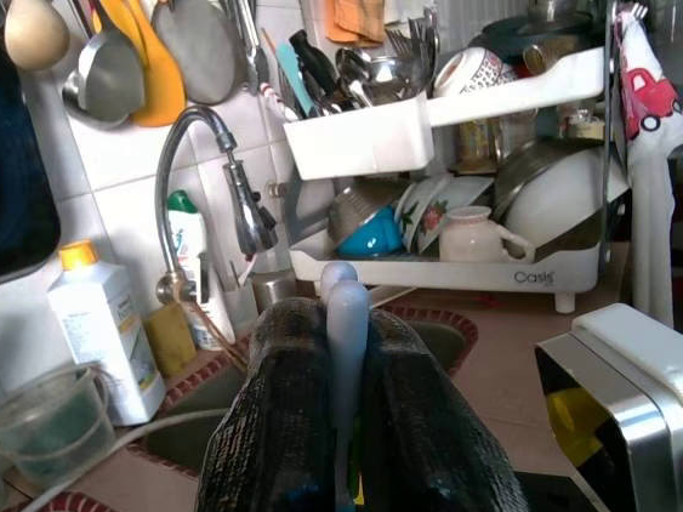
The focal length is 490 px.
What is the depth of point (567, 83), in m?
0.569
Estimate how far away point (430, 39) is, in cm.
59.1
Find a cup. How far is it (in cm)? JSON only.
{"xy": [471, 239], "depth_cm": 69.1}
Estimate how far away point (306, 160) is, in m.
0.768
